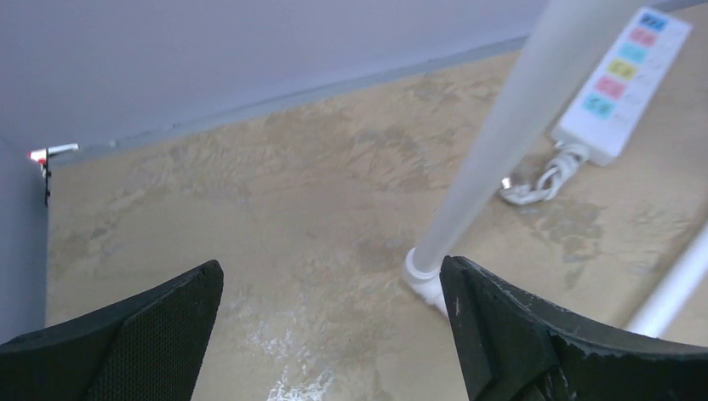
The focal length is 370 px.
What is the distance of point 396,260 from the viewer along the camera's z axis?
0.404m

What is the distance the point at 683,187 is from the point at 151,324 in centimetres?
58.6

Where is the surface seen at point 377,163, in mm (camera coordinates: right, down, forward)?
(30, -46, 461)

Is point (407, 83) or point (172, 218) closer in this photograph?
point (172, 218)

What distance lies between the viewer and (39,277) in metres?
0.399

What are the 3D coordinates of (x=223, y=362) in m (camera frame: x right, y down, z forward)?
(-0.128, 0.158, 0.356)

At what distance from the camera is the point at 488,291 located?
101 millimetres

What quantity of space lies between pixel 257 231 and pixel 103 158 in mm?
229

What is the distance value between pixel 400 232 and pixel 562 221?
7.59 inches

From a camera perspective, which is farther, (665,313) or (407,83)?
(407,83)

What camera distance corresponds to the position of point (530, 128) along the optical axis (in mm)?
166

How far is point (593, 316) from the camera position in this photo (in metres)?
0.378

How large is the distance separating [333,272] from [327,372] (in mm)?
100

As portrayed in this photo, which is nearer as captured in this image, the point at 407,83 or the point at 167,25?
the point at 167,25

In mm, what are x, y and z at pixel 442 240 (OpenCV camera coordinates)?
(68, 31, 281)

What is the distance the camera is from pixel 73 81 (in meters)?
0.408

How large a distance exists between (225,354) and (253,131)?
272 millimetres

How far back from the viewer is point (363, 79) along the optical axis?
525mm

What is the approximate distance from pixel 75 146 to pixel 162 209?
17.0cm

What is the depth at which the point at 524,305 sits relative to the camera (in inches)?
3.41

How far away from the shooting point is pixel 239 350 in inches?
14.21

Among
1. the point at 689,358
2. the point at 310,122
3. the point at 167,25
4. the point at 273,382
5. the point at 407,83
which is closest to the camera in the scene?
the point at 689,358

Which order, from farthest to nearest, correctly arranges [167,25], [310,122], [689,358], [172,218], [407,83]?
[407,83] → [310,122] → [172,218] → [167,25] → [689,358]
